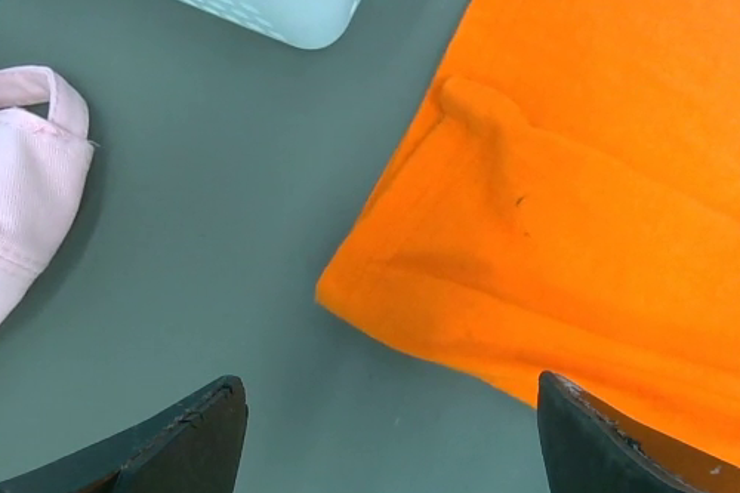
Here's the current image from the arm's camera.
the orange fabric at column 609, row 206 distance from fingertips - 139 mm
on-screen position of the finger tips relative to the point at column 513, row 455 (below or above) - Above
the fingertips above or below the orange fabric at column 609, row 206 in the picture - Below
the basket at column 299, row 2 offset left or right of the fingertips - Left by 31 mm
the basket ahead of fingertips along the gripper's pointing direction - 123 mm
